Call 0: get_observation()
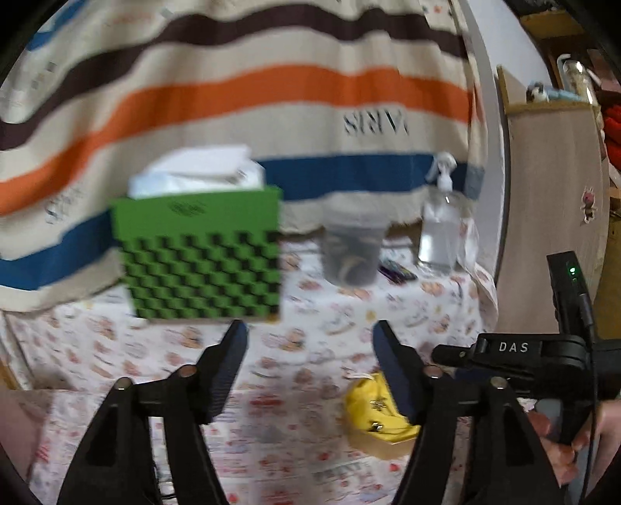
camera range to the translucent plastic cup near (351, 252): 30.9 centimetres
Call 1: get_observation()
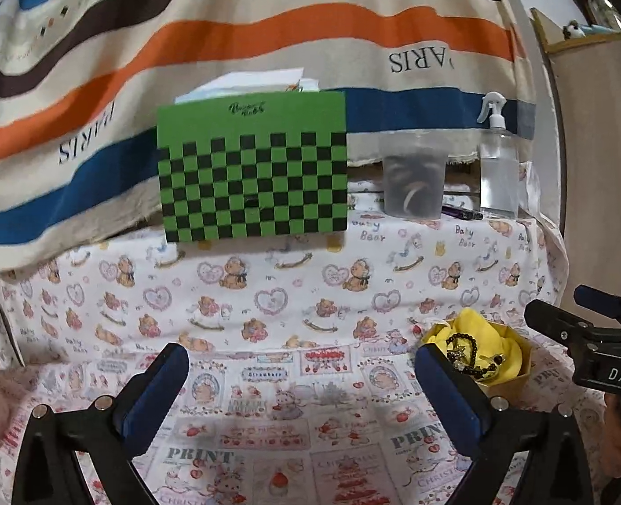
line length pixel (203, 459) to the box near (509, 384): 25.3 centimetres
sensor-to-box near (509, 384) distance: 16.1 centimetres
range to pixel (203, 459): 14.4 centimetres
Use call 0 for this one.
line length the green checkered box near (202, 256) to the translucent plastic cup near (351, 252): 18.5 centimetres
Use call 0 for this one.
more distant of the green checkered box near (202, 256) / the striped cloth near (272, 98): The striped cloth
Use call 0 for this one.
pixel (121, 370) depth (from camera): 25.1 centimetres
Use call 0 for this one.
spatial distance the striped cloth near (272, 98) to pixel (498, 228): 45.6 centimetres
